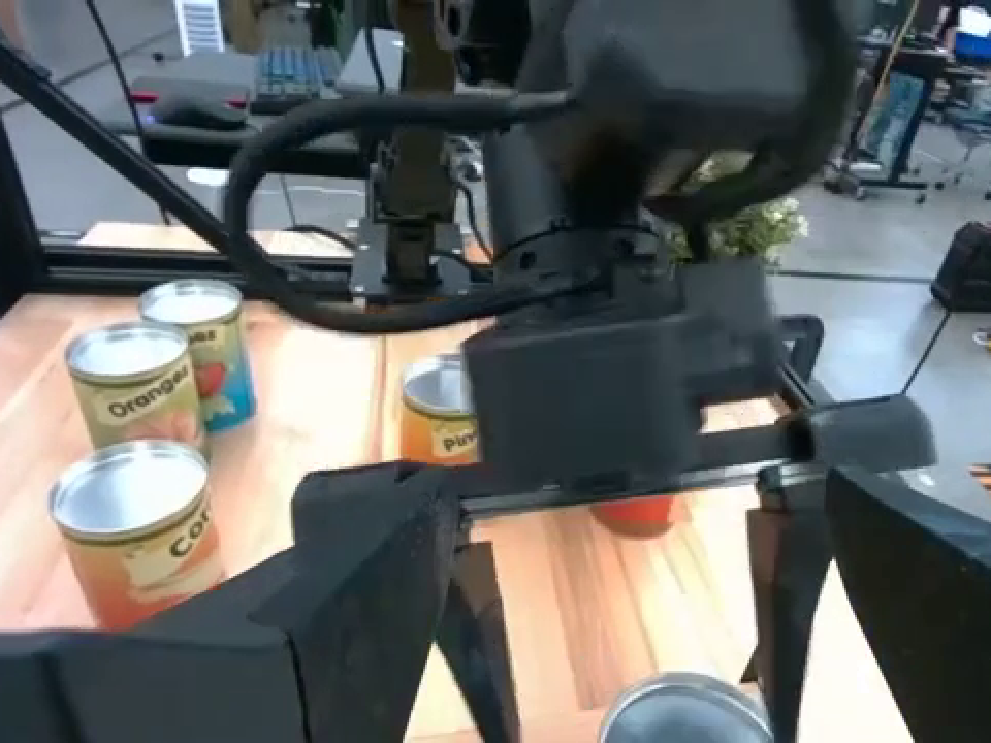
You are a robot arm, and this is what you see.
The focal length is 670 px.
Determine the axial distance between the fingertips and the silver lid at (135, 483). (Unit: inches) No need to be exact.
8 inches

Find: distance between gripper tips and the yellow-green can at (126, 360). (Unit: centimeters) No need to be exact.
43 centimeters

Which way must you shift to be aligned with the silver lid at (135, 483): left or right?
left

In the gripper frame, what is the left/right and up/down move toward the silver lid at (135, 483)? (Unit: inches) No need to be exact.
left by 9 inches / down by 4 inches

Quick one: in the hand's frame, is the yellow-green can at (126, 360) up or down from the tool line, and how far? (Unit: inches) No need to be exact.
down by 3 inches

